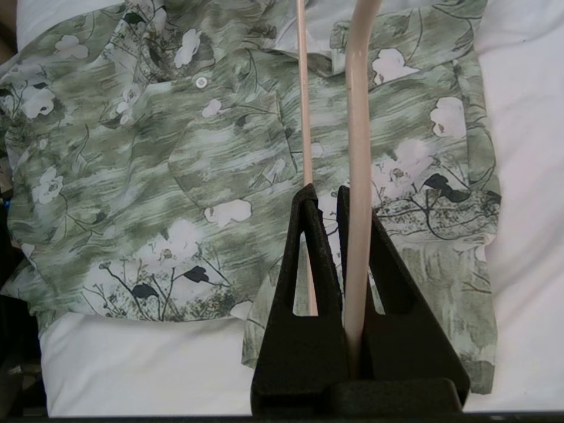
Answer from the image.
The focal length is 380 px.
Q: From where this photo was taken, how far away is the spot at pixel <550, 281>?
Options: 11.9 cm | 24.2 cm
A: 24.2 cm
Q: From where this photo was taken, how far away is the spot at pixel <214, 133>?
Options: 37.8 cm | 124.3 cm | 68.6 cm | 225.4 cm
A: 37.8 cm
Q: From where this photo was taken, how far away is the spot at pixel <435, 117>?
Options: 51.3 cm | 83.9 cm | 31.3 cm | 19.1 cm
A: 31.3 cm
